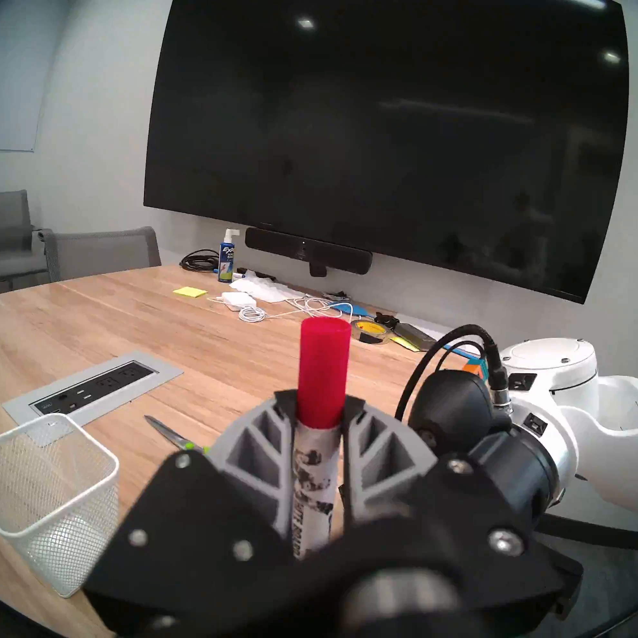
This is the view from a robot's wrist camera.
The real-world width of the red cap at (325, 335) is close to 0.6 in.
The longest side of the red cap at (325, 335) is approximately 1.5 in.
